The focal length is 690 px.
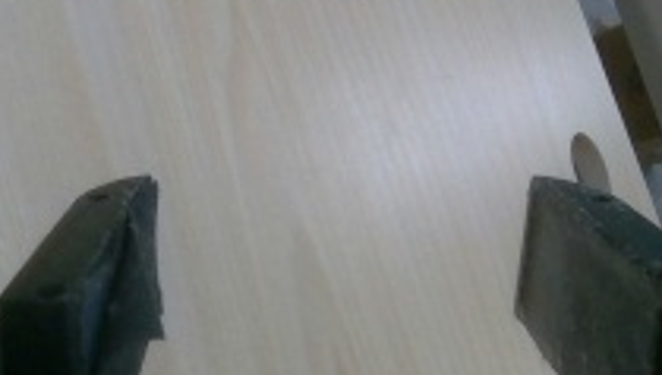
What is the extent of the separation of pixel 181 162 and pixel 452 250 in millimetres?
145

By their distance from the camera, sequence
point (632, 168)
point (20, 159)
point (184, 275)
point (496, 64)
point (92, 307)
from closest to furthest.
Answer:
point (92, 307), point (20, 159), point (184, 275), point (496, 64), point (632, 168)

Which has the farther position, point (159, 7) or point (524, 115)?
point (524, 115)

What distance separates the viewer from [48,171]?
0.181 metres

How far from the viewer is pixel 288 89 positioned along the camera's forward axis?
261mm

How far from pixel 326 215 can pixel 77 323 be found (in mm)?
191

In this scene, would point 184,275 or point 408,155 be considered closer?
point 184,275

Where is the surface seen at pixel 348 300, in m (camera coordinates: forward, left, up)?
(0.254, -0.006, -0.042)

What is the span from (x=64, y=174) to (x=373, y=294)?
0.128 meters

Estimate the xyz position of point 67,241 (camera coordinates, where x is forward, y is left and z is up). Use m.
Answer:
(0.080, 0.032, -0.006)

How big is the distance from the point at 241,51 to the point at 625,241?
18.5 cm

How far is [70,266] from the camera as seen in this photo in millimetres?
73

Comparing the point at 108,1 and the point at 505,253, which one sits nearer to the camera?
the point at 108,1

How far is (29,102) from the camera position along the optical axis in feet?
0.598

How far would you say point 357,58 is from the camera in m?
0.298

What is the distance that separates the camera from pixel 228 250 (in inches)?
8.65

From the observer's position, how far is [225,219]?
8.72 inches

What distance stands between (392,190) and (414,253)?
1.09 inches

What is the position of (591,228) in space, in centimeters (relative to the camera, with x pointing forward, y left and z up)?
(9.0, -3.3, -0.5)

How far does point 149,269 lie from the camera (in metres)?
0.099

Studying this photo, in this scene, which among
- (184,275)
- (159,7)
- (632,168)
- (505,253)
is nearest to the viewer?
(184,275)

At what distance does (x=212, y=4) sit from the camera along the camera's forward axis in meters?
0.243

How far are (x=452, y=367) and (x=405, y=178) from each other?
8.1 cm
